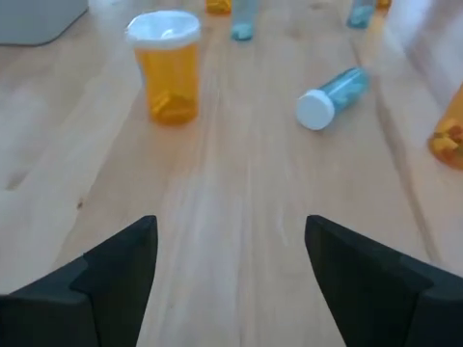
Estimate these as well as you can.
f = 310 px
<question>The amber bottle at (166, 67) closer than 0.3 m to the fingertips? Yes or no?</question>
<answer>Yes.</answer>
